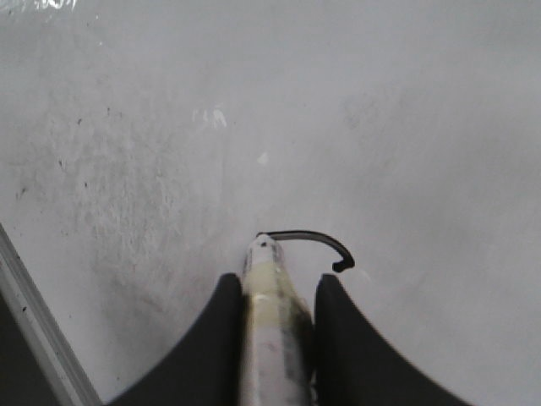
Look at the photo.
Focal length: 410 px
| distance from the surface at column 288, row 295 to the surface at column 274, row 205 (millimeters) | 88 |
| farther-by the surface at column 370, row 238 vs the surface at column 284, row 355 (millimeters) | 87 |
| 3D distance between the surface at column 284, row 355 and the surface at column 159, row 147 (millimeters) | 160 |
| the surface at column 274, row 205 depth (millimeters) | 187 |
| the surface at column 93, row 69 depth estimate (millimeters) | 244 |
